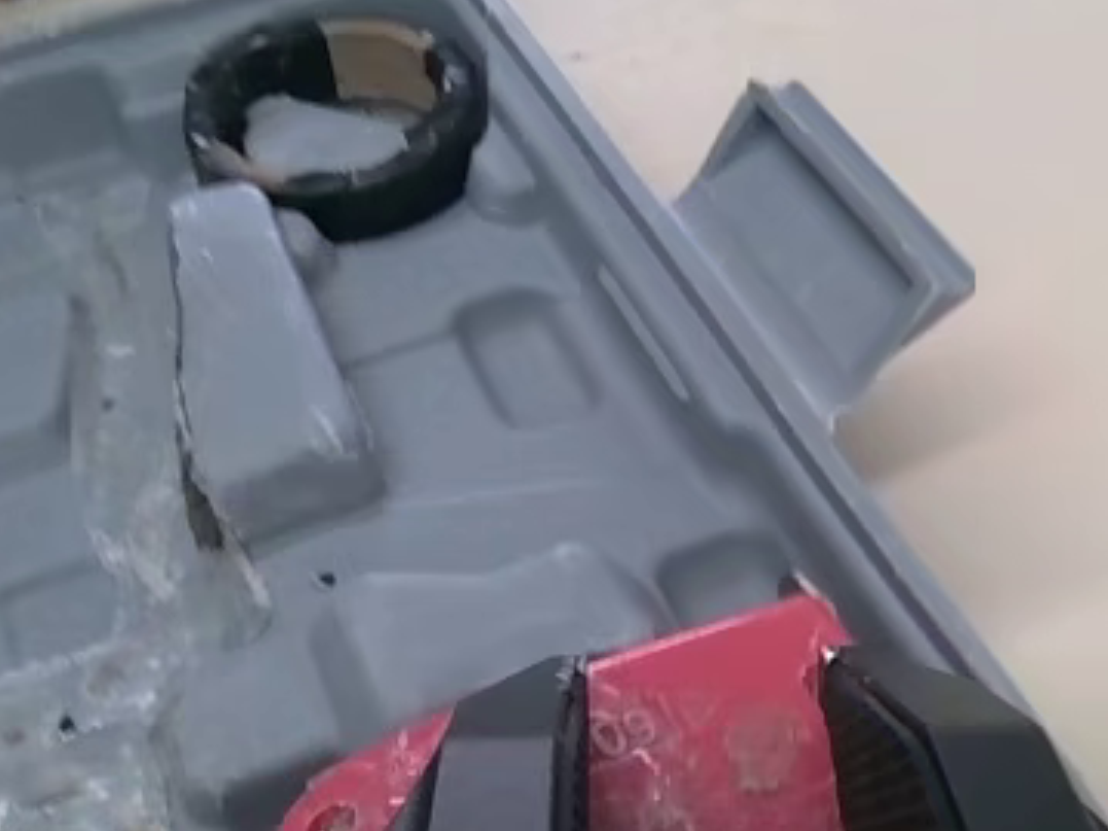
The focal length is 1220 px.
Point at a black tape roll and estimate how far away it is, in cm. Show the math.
Location: (344, 60)
Opposite edges: (186, 129), (486, 129)
Span in the image = 486 - 186 = 300 px
True span ≈ 4.4 cm
Depth = focal length * true span / span in the image = 1220 * 4.4 / 300 = 17.9 cm
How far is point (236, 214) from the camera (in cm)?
16.3
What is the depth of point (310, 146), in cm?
18.1
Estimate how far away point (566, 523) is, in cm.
13.5
